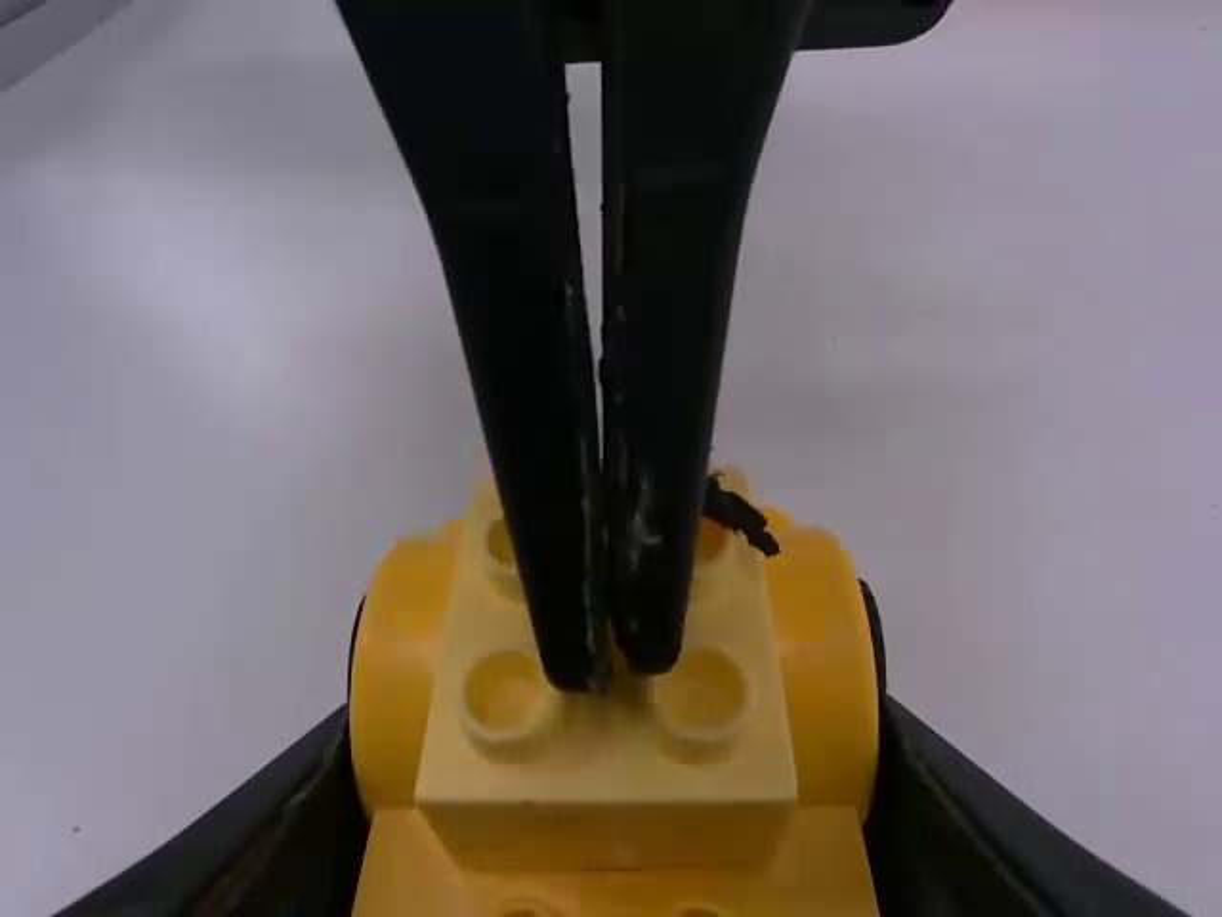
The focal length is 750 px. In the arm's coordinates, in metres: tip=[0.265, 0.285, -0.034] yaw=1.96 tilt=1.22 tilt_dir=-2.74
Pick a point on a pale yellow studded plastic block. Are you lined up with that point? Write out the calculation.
Pale yellow studded plastic block: at (613, 776)
Where the gripper would land if lowered vertically: (618, 742)
Offset right in the image ≈ 0.000 m
Offset up in the image ≈ -0.016 m
Image right, in the arm's axes = (cos(yaw), sin(yaw)) = (cos(1.96), sin(1.96)) = (-0.379, 0.925)
Image up, in the arm's axes = (-sin(yaw), cos(yaw)) = (-0.925, -0.379)
Move = offset right × image right + offset up × image up = 0.000 × (-0.379, 0.925) + (-0.016) × (-0.925, -0.379) = (0.015, 0.006) m
Goal = tip + move = (0.265, 0.285) + (0.015, 0.006) = (0.280, 0.291) m
Distance to move = √(0.015² + 0.006²) = 0.016 m
Lined up (within 0.02 m)? 0.016 < 0.02, so yes
